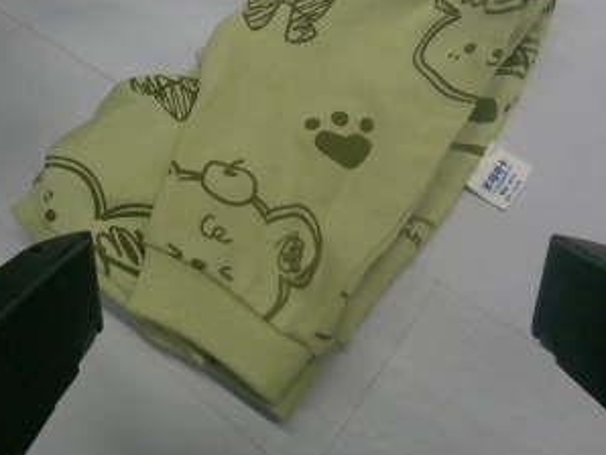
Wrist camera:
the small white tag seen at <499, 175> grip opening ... 0.8 inches
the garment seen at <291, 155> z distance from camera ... 7.1 inches
